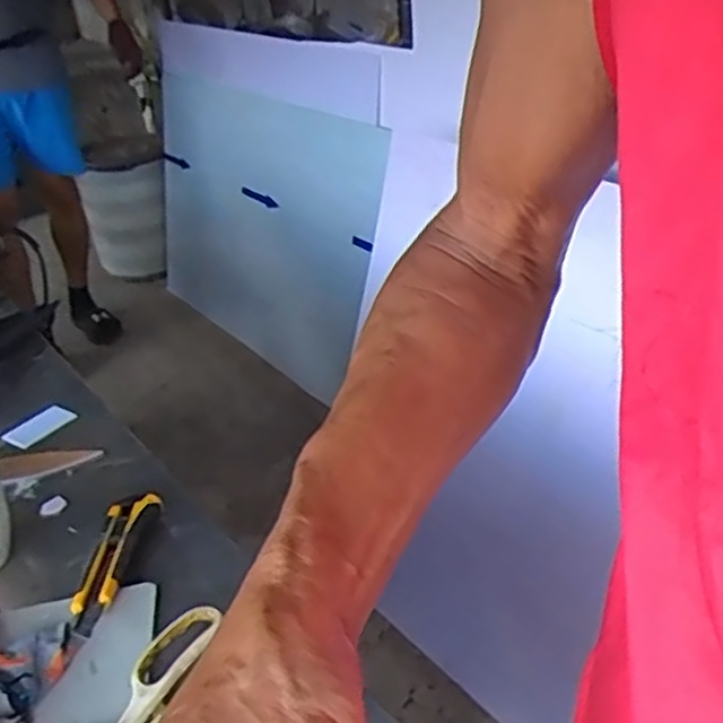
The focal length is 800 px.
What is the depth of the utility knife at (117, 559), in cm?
64.7
